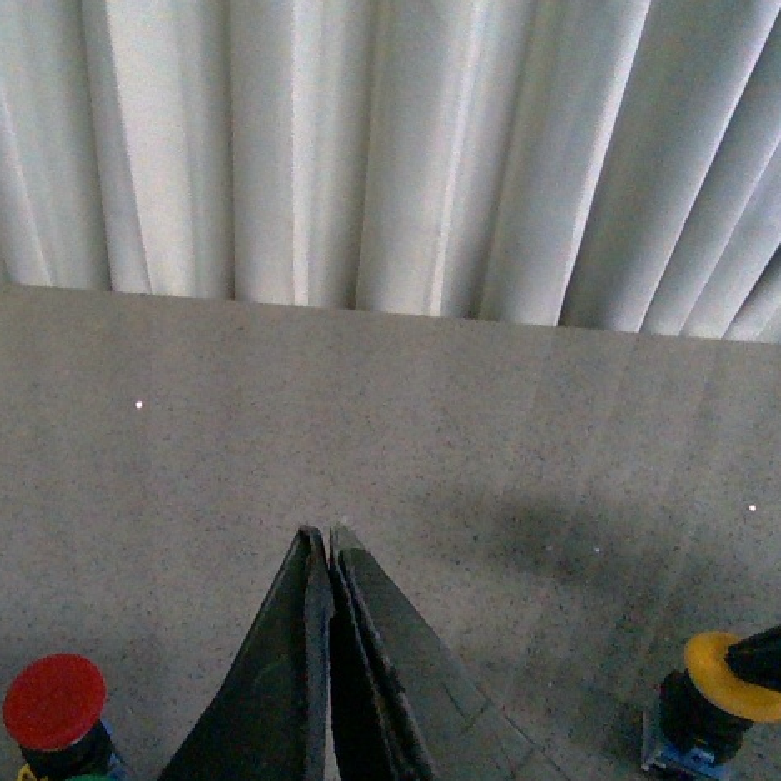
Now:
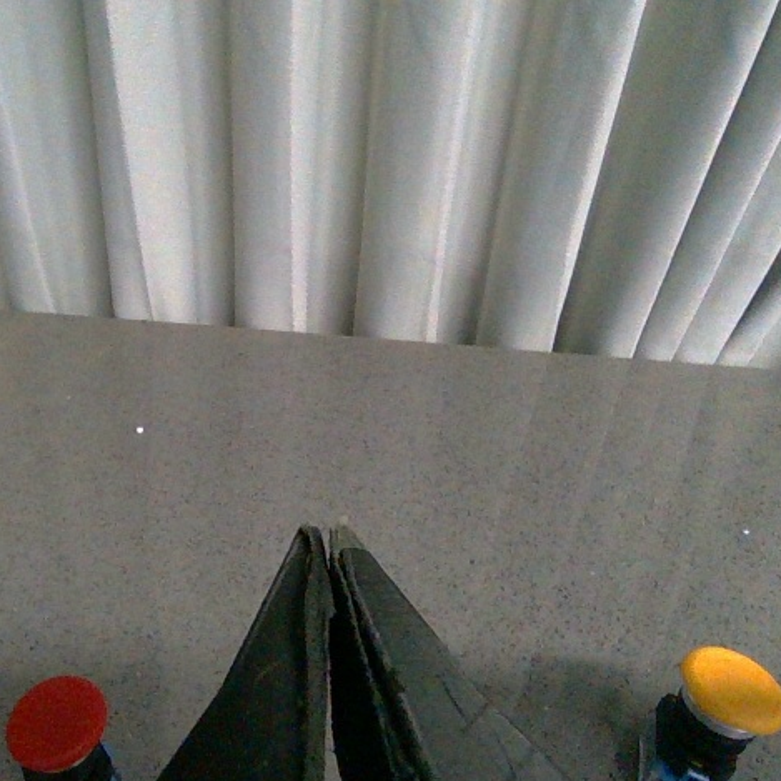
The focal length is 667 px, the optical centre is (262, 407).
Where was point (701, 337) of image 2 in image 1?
[709, 312]
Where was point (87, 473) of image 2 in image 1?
[85, 449]
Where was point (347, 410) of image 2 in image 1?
[348, 385]
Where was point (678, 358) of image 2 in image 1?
[685, 333]
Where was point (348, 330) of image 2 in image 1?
[351, 302]
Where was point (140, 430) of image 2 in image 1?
[139, 405]
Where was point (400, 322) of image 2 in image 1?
[403, 294]
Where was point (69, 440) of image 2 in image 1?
[66, 415]
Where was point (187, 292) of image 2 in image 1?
[186, 266]
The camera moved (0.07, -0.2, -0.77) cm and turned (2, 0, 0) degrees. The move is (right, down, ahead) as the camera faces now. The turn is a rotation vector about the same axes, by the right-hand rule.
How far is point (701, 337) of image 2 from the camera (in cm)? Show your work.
Same point in image 1: (709, 312)
Lens distortion: small
Without the rotation = (709, 312) rotated by (-2, 0, 0) degrees = (707, 336)
Parallax in x = 707 - 701 = 6 px, too small to triangulate
Depth by eye: about 64.6 cm
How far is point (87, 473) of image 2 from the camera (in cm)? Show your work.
Same point in image 1: (85, 449)
Lens distortion: small
Without the rotation = (85, 449) rotated by (-2, 0, 0) degrees = (85, 472)
Parallax in x = 85 - 87 = -2 px, too small to triangulate
Depth by eye: about 49.0 cm
